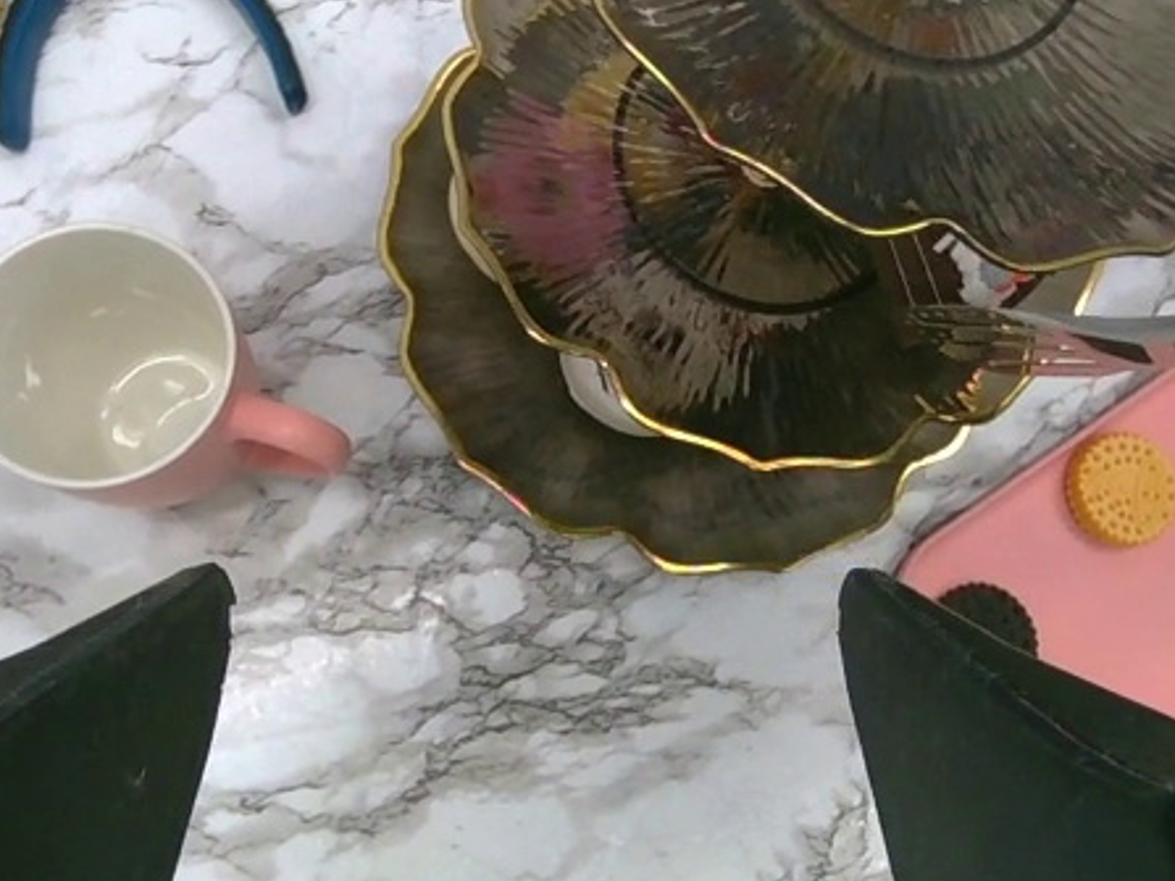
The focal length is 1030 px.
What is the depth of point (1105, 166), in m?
0.194
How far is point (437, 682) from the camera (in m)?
0.398
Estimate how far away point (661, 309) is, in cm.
30.2
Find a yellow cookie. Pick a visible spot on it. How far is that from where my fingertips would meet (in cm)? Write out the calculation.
Where the fingertips would meet: at (532, 593), depth ~ 14.9 cm
Yellow cookie: at (1123, 477), depth ~ 43.6 cm
Forward = object depth - fingertip depth = 43.6 - 14.9 = 28.7 cm
Right of the fingertips ~ 23.8 cm
Down from the fingertips ~ -1.3 cm
Total distance = sqrt(forward**2 + right**2 + down**2) = sqrt(28.7**2 + 23.8**2 + (-1.3)**2) = 37.3 cm
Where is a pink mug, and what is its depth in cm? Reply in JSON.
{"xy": [101, 369], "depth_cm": 37.9}
